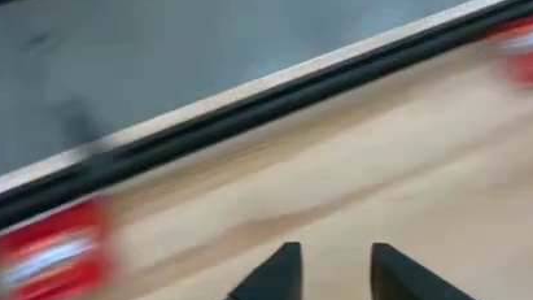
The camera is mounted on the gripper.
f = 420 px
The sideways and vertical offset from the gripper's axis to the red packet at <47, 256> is 20.1 cm left and 9.6 cm down.
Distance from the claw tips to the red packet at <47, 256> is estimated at 28.6 cm.
